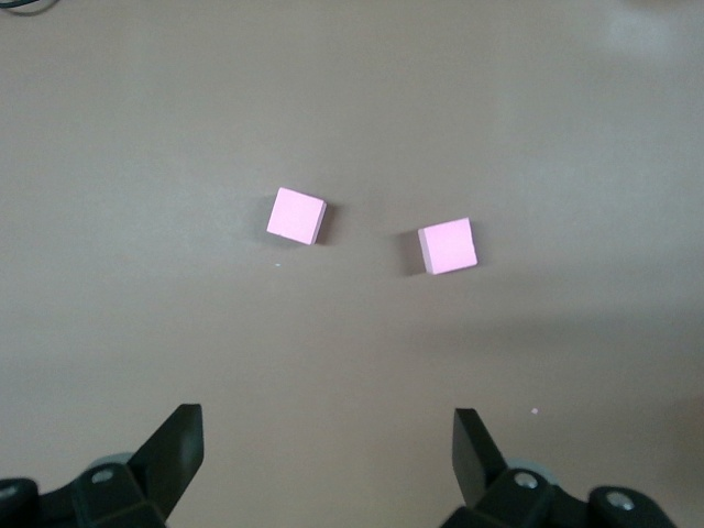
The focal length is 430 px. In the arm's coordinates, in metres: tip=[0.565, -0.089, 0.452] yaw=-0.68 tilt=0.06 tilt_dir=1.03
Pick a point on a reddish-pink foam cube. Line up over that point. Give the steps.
Reddish-pink foam cube: at (446, 242)
Going straight down, the gripper lands at: (352, 302)
Error right in the image ≈ 0.126 m
Error up in the image ≈ 0.083 m
Image right, in the arm's axes = (cos(yaw), sin(yaw)) = (cos(-0.68), sin(-0.68)) = (0.778, -0.629)
Image up, in the arm's axes = (-sin(yaw), cos(yaw)) = (0.629, 0.778)
Move = error right × image right + error up × image up = 0.126 × (0.778, -0.629) + 0.083 × (0.629, 0.778) = (0.150, -0.015) m
New position = tip + move = (0.565, -0.089) + (0.150, -0.015) = (0.715, -0.104) m
Distance to move = √(0.150² + (-0.015)²) = 0.151 m
Already lined up (within 0.02 m)? 0.151 ≥ 0.02, so no
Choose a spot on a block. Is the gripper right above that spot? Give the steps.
Block: at (297, 213)
Going straight down, the gripper lands at: (352, 302)
Error right in the image ≈ -0.066 m
Error up in the image ≈ 0.124 m
Image right, in the arm's axes = (cos(yaw), sin(yaw)) = (cos(-0.68), sin(-0.68)) = (0.778, -0.629)
Image up, in the arm's axes = (-sin(yaw), cos(yaw)) = (0.629, 0.778)
Move = error right × image right + error up × image up = -0.066 × (0.778, -0.629) + 0.124 × (0.629, 0.778) = (0.027, 0.138) m
New position = tip + move = (0.565, -0.089) + (0.027, 0.138) = (0.592, 0.049) m
Distance to move = √(0.027² + 0.138²) = 0.141 m
Lined up (within 0.02 m)? 0.141 ≥ 0.02, so no
